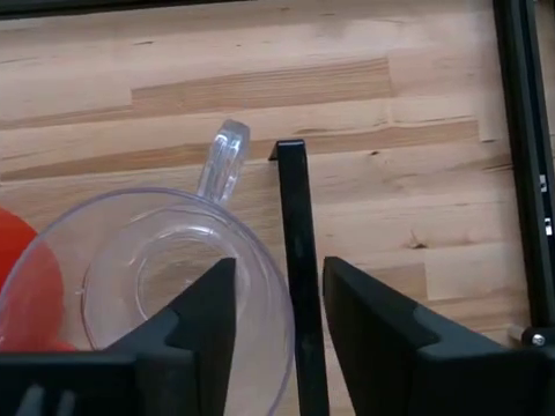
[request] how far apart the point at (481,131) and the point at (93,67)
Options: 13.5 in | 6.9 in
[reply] 13.5 in
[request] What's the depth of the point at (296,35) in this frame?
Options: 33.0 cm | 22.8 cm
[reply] 33.0 cm
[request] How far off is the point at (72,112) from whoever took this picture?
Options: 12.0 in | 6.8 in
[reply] 12.0 in
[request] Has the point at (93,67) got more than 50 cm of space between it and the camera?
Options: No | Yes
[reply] No
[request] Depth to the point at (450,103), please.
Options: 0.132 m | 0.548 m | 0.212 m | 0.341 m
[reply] 0.341 m
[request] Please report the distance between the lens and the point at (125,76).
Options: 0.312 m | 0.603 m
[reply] 0.312 m
